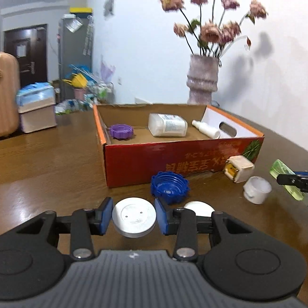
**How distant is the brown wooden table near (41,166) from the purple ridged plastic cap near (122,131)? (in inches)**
7.4 in.

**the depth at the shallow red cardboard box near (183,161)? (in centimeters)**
26.3 cm.

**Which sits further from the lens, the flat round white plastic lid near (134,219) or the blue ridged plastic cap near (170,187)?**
The blue ridged plastic cap.

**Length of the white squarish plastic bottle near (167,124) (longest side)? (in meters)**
0.097 m.

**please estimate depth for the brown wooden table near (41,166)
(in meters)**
0.292 m.

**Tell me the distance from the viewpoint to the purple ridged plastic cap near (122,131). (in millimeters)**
388 mm.

